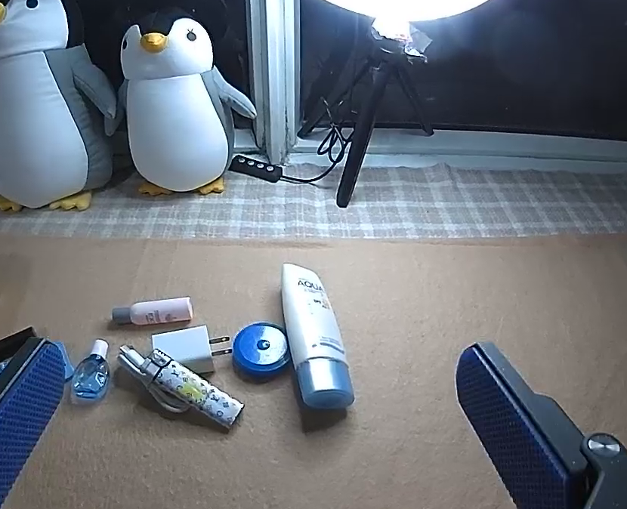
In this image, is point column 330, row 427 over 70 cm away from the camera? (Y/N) N
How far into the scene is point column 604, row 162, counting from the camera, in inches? 25.4
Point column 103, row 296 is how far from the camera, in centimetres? 42.0
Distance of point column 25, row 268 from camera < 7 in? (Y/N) N
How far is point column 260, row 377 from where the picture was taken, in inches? 14.4
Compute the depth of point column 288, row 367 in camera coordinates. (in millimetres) 376
